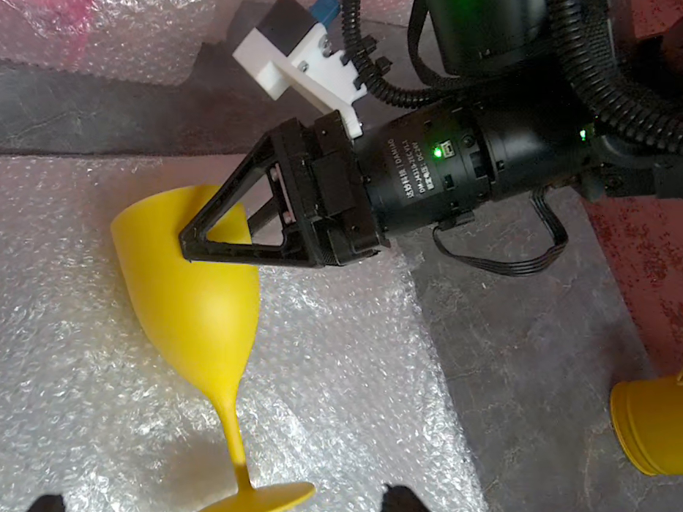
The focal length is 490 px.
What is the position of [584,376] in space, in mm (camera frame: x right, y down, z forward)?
(256, 123, 632)

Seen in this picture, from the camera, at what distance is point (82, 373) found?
0.265 m

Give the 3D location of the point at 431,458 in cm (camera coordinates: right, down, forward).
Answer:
(6.3, 14.5, 41.4)

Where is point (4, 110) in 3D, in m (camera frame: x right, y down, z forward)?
(-0.229, -0.094, 0.292)

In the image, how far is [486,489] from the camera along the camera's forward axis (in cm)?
47.5

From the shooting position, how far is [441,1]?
0.222 metres

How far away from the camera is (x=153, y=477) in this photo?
0.276 metres

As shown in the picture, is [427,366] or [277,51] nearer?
[277,51]

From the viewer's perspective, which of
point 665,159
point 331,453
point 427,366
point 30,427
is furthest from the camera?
point 427,366

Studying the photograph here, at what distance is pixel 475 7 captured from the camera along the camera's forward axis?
0.216 m

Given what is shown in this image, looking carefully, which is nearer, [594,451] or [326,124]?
[326,124]

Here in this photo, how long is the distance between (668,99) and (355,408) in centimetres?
25.7

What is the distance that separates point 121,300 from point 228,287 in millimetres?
80

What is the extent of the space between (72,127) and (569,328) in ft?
1.883

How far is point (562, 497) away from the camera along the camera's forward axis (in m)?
0.538

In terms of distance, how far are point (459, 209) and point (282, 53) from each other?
0.404 feet

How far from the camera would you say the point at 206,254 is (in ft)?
0.843

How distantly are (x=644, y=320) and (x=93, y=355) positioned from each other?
740 millimetres

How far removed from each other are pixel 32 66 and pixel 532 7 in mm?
314

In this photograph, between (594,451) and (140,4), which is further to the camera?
(594,451)

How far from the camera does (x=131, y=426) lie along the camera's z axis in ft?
0.896

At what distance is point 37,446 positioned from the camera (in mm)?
240

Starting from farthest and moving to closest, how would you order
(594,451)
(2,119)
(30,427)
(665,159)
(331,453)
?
(594,451), (331,453), (2,119), (30,427), (665,159)
